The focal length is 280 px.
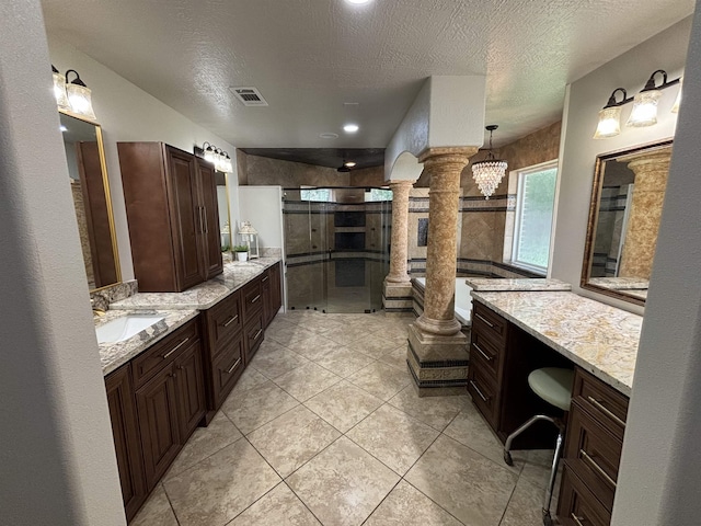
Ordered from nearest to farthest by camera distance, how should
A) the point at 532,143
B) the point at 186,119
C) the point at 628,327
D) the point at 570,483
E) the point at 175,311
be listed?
1. the point at 570,483
2. the point at 628,327
3. the point at 175,311
4. the point at 186,119
5. the point at 532,143

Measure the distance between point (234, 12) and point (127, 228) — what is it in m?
1.59

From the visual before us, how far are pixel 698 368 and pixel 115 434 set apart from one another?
6.25 feet

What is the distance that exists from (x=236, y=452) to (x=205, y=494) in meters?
0.28

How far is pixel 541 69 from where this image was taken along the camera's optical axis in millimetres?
1927

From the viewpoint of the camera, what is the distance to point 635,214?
167 centimetres

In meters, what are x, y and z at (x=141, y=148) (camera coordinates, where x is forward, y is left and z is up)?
(1.96, 1.46, 0.80)

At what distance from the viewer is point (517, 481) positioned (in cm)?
159

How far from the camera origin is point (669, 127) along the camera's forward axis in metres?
1.49

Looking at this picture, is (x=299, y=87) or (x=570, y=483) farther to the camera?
(x=299, y=87)

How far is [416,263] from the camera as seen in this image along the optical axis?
16.5ft

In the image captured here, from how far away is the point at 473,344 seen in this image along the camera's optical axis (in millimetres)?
2168

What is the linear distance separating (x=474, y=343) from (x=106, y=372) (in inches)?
86.6

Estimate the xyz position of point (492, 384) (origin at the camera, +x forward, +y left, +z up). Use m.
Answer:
(1.88, -0.95, -0.81)

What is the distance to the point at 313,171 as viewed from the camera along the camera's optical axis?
541cm

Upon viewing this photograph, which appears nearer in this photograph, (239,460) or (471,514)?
(471,514)

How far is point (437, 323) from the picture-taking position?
2.37 meters

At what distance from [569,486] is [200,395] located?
2125 mm

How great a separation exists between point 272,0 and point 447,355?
8.25 feet

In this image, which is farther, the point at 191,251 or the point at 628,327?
the point at 191,251

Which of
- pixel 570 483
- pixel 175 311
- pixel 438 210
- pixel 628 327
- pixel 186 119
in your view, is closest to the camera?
pixel 570 483

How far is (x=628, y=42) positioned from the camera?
161 centimetres

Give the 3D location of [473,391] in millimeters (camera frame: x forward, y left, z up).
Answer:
(2158, -949, -991)
